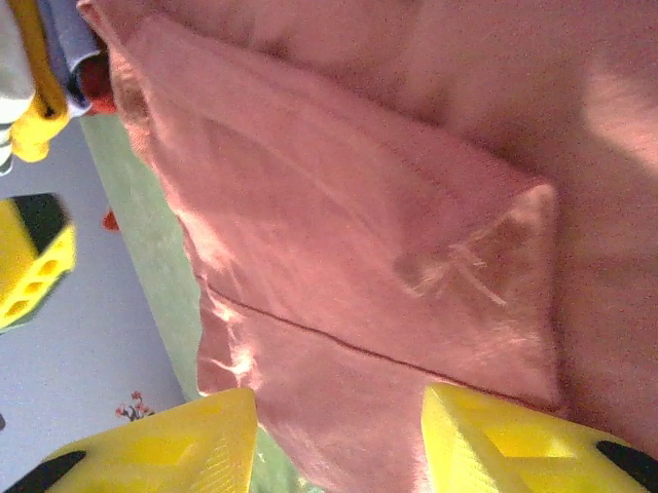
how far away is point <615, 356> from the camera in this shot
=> Roughly 92 millimeters from the viewpoint.
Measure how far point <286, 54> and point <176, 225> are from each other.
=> approx 196 millimeters
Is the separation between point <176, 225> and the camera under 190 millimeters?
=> no
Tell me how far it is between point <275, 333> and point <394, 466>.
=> They're about 82 millimeters apart.
